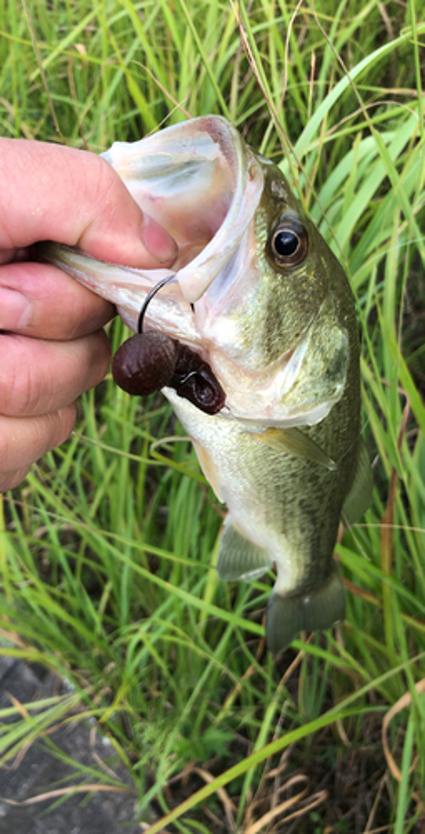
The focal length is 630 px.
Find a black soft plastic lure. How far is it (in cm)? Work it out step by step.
Pixel: (165, 367)
Edges: (124, 342), (224, 402)
Span in pixels = √((224 − 124)² + (402 − 342)²) = 117 px
Physical span ≈ 2.8 cm
Depth = focal length × physical span ÷ span in pixels = 630 × 2.8 ÷ 117 = 15.1 cm
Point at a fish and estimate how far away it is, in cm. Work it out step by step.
Pixel: (249, 356)
Edges: (184, 125), (329, 626)
Span in pixels = √((329 − 184)² + (626 − 125)²) = 522 px
Physical span ≈ 14.9 cm
Depth = focal length × physical span ÷ span in pixels = 630 × 14.9 ÷ 522 = 18.0 cm
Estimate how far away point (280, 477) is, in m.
0.22
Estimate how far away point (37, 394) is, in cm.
18.2
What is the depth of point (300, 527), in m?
0.24
